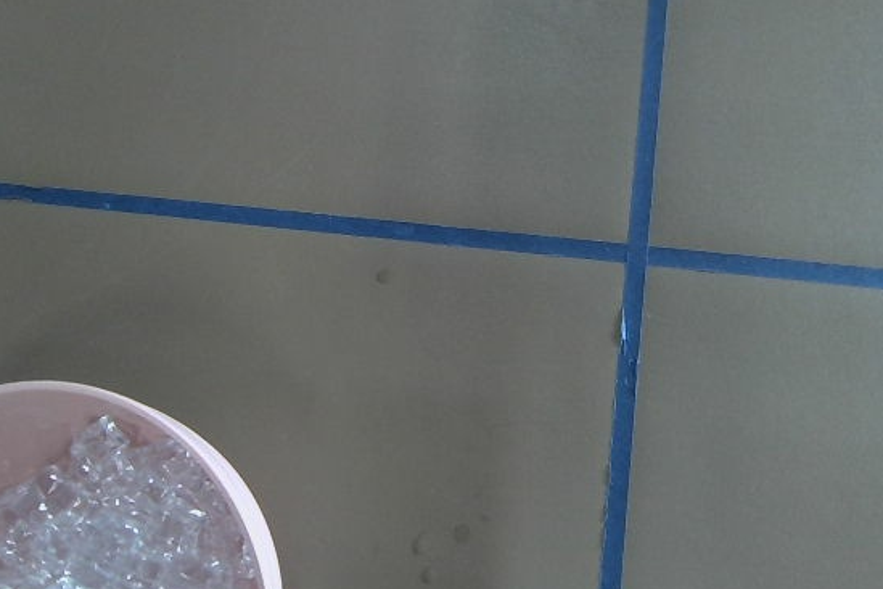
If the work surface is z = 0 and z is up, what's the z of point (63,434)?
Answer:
4.4 cm
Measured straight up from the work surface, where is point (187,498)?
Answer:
4.4 cm
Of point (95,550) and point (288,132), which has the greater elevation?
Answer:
Point (95,550)
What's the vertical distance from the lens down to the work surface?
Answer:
38.7 cm
